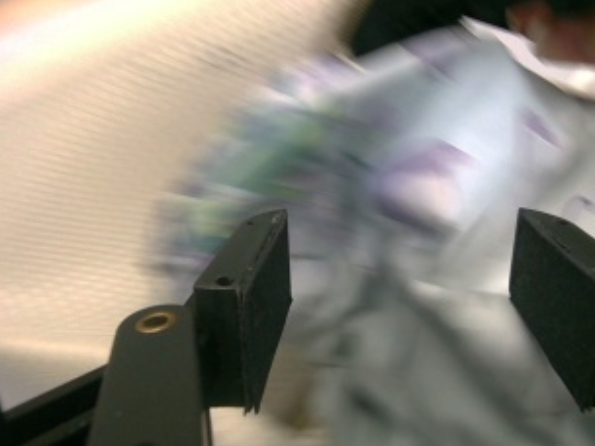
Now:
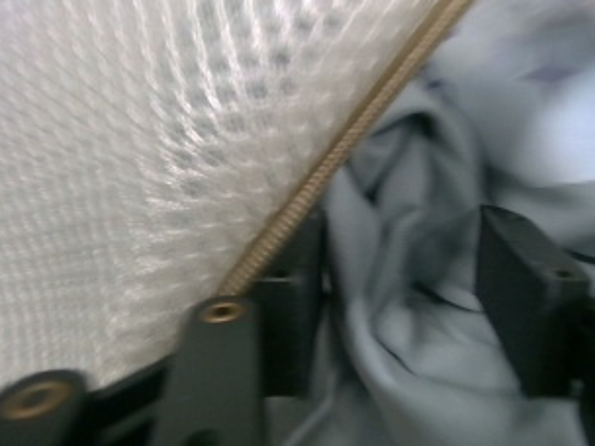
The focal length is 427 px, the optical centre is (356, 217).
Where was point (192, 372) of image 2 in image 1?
on the gripper
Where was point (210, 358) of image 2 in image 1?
on the gripper
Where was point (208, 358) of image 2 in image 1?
on the gripper
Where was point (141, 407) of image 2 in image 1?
on the gripper
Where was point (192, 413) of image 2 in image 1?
on the gripper
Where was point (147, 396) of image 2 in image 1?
on the gripper
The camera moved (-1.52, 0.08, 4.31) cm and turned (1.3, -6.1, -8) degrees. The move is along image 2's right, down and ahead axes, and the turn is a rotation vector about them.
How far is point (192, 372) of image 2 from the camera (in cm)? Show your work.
Same point in image 1: it moves with the camera, so can't triangulate
Depth ≈ 5.7 cm
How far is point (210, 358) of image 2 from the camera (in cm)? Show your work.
Same point in image 1: it moves with the camera, so can't triangulate
Depth ≈ 5.9 cm
